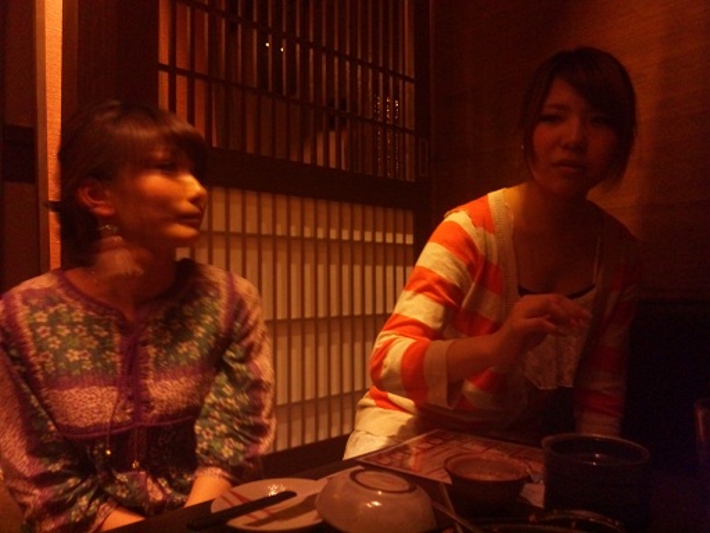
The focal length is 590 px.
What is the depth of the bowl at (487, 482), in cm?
66.0
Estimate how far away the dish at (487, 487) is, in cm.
66.0
